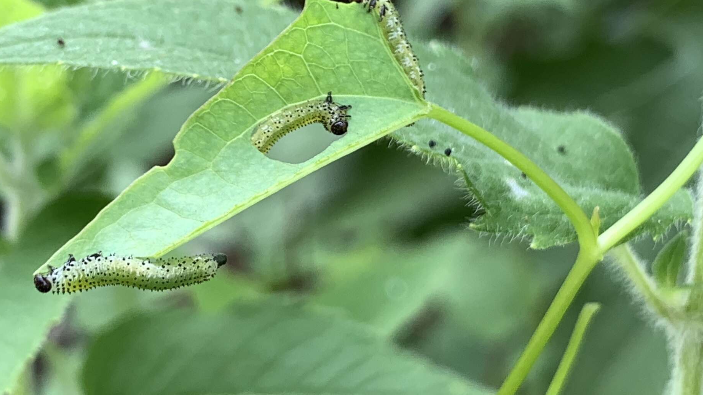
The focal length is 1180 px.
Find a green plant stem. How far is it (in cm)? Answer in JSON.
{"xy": [527, 169], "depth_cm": 10.4}
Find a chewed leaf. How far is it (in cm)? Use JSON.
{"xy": [232, 122], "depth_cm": 9.8}
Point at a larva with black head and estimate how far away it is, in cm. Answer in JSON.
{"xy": [128, 273], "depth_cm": 11.5}
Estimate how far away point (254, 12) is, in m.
0.119
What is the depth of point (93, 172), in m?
0.172
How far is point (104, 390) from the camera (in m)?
0.169
